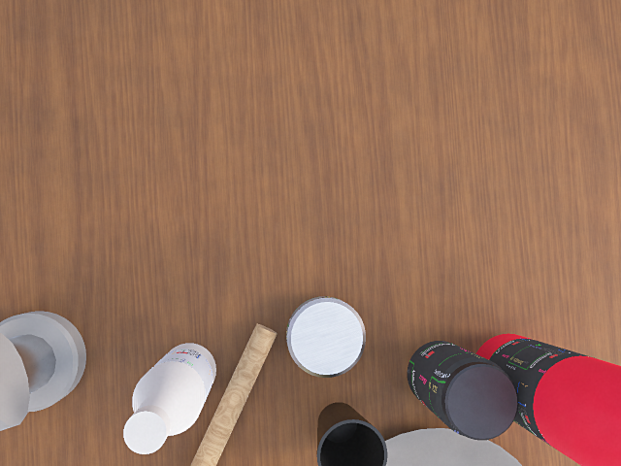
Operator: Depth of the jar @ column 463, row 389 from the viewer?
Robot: 52.4 centimeters
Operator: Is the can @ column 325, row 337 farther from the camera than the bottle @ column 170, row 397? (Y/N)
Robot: Y
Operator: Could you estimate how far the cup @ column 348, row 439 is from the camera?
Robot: 64.8 centimeters
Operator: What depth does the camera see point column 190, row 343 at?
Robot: 64.4 centimeters
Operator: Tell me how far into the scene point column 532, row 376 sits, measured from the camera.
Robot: 52.8 centimeters
